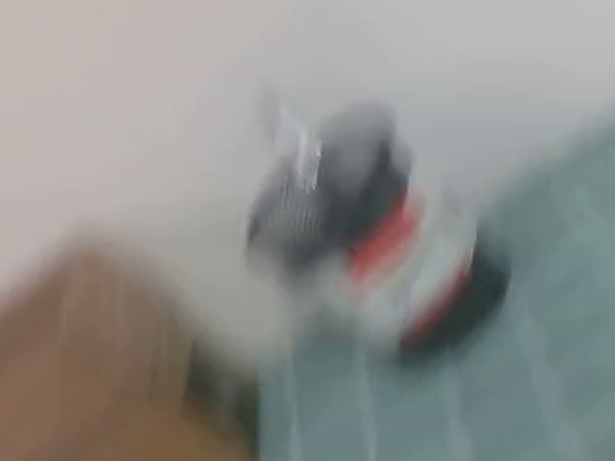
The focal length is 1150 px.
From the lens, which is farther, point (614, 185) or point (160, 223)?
point (160, 223)

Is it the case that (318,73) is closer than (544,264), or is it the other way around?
(544,264)

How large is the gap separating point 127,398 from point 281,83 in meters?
0.179

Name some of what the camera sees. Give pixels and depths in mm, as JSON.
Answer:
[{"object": "pen holder", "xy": [371, 241], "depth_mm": 529}]

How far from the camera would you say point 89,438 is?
0.571m

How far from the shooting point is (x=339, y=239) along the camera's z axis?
528 millimetres

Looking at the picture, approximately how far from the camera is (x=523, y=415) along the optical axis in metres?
0.477

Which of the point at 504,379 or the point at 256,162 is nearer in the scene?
the point at 504,379

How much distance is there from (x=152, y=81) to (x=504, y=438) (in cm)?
26.3

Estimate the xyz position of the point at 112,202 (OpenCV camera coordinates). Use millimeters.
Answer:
(-105, -15, 637)

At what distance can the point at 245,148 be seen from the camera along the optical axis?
62.4cm

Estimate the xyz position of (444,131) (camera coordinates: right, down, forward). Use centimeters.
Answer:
(7.3, -5.3, 61.8)

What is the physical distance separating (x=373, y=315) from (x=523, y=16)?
0.562 ft

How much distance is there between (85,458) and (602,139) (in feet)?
1.002

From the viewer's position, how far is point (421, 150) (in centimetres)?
62.3

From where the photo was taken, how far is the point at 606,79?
1.991 ft

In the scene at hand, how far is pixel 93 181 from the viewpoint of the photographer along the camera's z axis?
0.631 meters

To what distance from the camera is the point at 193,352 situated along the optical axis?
0.618m
